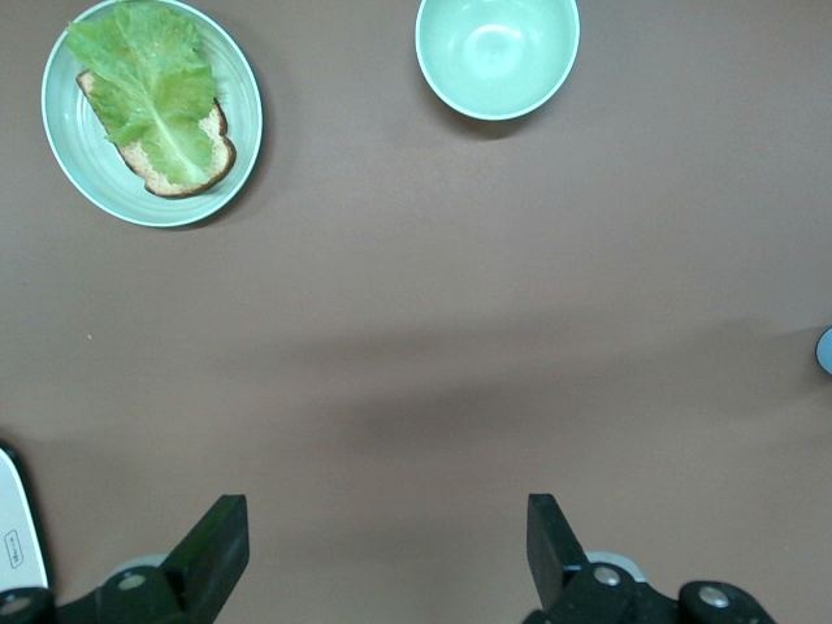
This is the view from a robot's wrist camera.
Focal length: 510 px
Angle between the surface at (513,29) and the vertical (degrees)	76°
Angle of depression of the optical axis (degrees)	80°
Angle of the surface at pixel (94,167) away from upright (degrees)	72°
